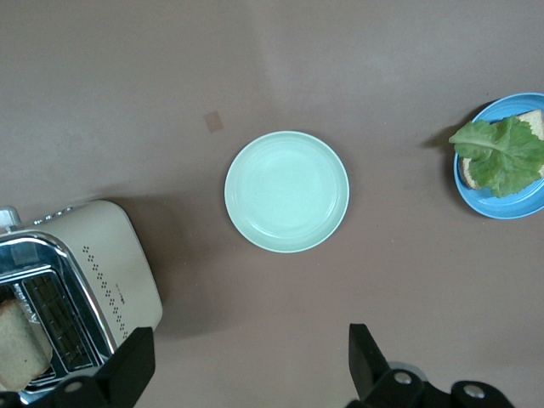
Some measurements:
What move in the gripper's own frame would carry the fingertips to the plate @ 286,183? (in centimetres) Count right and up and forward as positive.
[2.8, 6.9, 38.3]
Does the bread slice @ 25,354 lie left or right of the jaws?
left
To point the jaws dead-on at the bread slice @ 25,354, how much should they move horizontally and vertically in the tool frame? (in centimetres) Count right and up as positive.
[-30.2, -14.3]
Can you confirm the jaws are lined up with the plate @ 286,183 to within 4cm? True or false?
false
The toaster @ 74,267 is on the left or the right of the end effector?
left
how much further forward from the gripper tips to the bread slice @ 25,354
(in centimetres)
23.3
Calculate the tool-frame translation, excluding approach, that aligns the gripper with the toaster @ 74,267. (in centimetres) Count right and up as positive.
[-23.1, -3.0]
